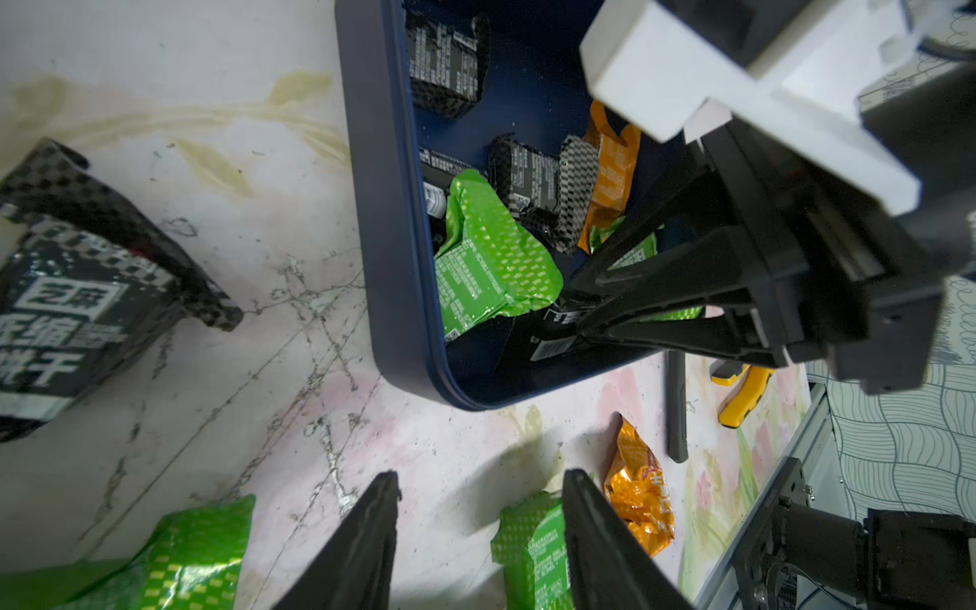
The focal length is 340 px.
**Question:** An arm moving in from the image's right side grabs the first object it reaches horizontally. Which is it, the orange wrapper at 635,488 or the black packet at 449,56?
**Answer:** the orange wrapper

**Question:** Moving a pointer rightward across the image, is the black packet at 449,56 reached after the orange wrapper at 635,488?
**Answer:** no

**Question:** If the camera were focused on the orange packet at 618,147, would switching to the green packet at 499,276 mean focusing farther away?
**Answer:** no

